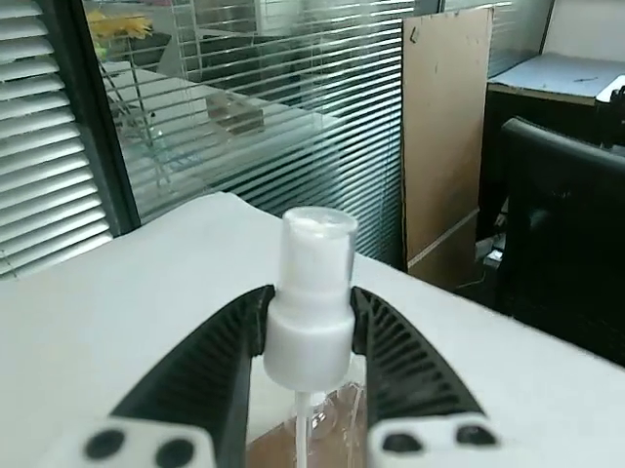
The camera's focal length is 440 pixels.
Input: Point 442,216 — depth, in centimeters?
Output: 136.1 centimeters
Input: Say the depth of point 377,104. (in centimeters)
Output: 115.6 centimeters
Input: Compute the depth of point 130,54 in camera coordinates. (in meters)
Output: 0.672 meters
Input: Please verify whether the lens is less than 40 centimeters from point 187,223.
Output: No
